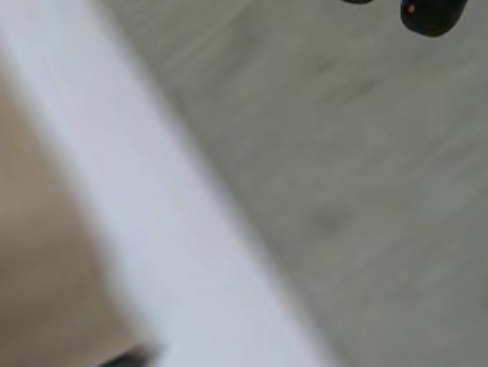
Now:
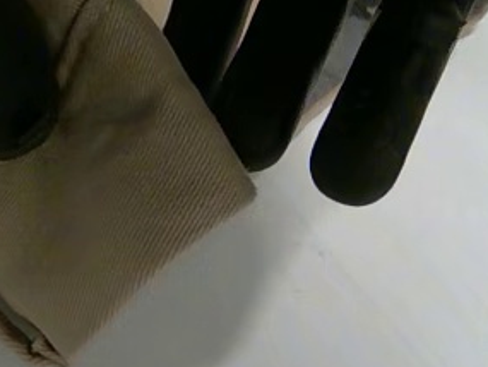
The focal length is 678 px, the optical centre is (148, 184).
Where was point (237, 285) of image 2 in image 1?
out of view
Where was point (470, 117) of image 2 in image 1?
out of view
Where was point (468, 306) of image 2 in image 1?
out of view
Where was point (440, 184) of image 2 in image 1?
out of view
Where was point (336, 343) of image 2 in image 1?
out of view
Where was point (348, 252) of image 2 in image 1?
out of view
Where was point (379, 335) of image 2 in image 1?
out of view
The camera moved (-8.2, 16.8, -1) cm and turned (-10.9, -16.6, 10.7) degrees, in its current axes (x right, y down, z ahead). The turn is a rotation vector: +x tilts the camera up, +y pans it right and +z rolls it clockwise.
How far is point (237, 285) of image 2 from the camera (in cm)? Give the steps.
In image 1: out of view, so can't triangulate
Depth by eye ≈ 17.5 cm
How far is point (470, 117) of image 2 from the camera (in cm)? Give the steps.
In image 1: out of view, so can't triangulate
Depth by eye ≈ 28.6 cm
